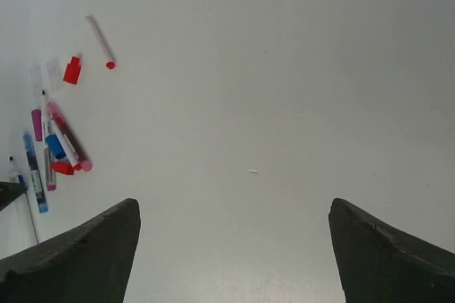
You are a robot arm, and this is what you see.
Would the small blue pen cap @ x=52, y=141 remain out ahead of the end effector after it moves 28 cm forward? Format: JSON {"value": false}
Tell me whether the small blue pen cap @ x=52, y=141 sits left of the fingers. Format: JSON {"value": true}
